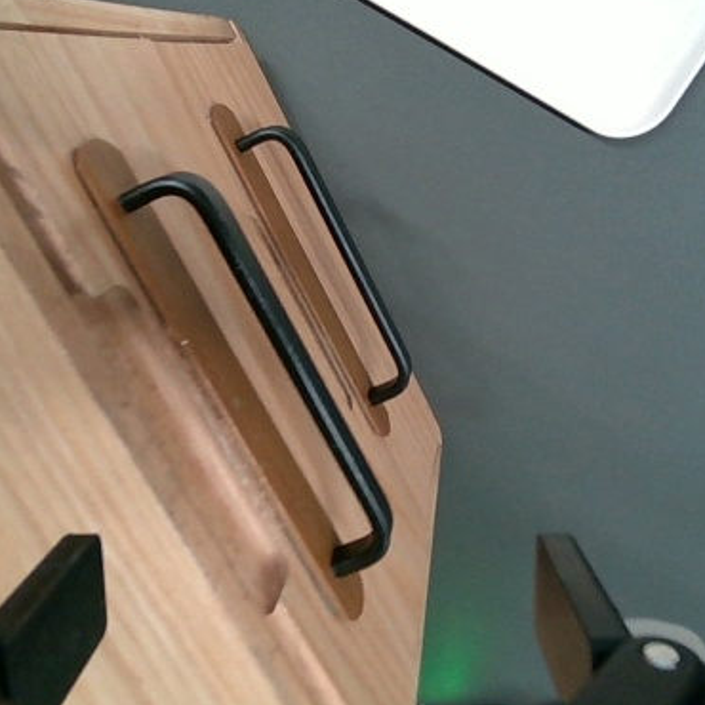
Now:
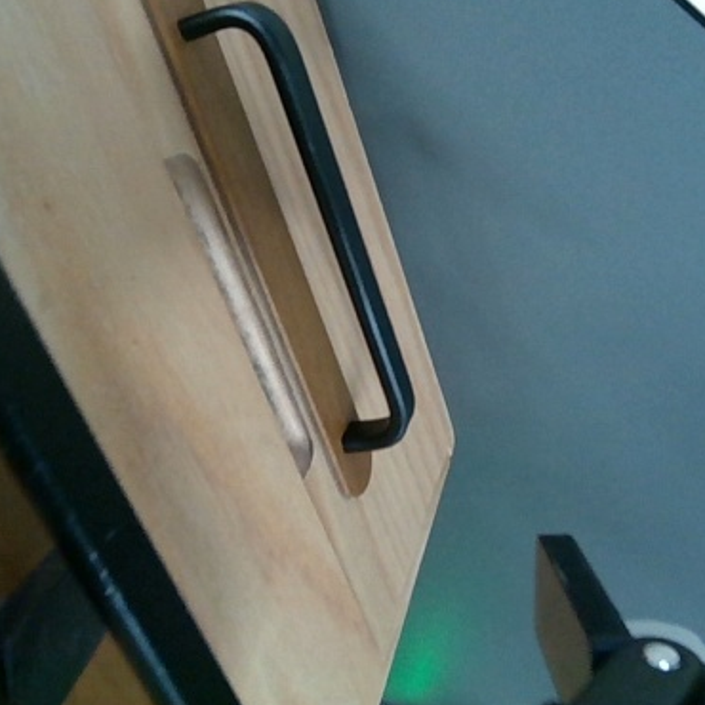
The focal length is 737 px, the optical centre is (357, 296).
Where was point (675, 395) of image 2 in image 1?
[588, 357]
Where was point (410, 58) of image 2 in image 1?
[360, 157]
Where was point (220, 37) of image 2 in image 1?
[255, 150]
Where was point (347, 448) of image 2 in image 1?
[373, 403]
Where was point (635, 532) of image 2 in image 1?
[589, 476]
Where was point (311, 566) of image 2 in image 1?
hidden
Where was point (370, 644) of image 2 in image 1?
[415, 532]
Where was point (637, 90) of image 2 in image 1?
[510, 152]
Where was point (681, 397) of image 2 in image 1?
[592, 357]
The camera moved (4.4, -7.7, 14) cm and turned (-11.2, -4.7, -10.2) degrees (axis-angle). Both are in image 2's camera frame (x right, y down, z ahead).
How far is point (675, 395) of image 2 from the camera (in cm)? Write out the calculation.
Same point in image 1: (588, 357)
Lens distortion: small
Corrected for the turn = (588, 357) rotated by (11.2, 4.7, 10.2) degrees = (653, 259)
Disparity in y = 259 - 395 = -136 px
Pixels from centre = 259 - 296 = -37 px
Depth = (focal length * move down - pixels from centre * move ahead) / disparity = (737 * (-7.7) - (-37) * 14) / (-136) = (-5674.9 - (-518)) / (-136) = -5156.9 / (-136) = 37.9 cm
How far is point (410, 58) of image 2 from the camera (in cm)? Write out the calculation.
Same point in image 1: (360, 157)
Lens distortion: small
Corrected for the turn = (360, 157) rotated by (11.2, 4.7, 10.2) degrees = (462, 8)
Disparity in x = 462 - 410 = 52 px
Pixels from centre = 462 - 357 = 105 px
Depth = (focal length * move right - pixels from centre * move ahead) / disparity = (737 * 4.4 - 105 * 14) / 52 = (3242.8 - 1470) / 52 = 1772.8 / 52 = 34.1 cm
